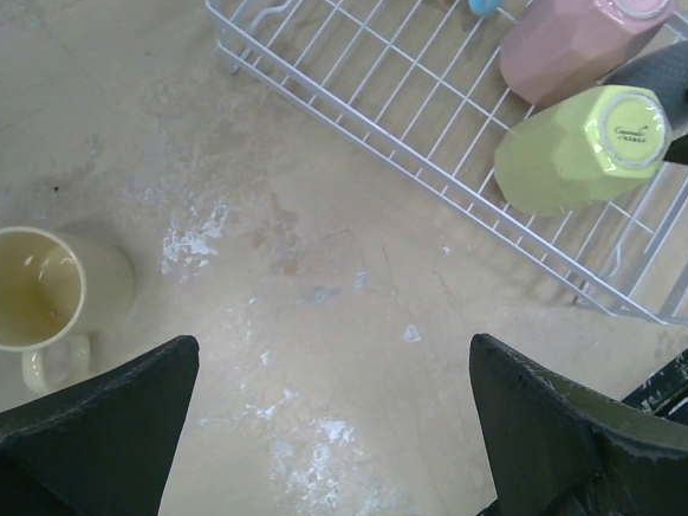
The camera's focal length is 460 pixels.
Scanning sideways across the image, starting from which edge, left or right, would the pink cup near 582,28 turn up later? Answer: left
If columns are counted from the image's right edge, is the cream-yellow cup near 49,289's column number minus the pink cup near 582,28's positive or negative? Answer: positive
After a top-bottom mirror of this image, would the cream-yellow cup near 49,289 sit in the left or right half? Answer: left
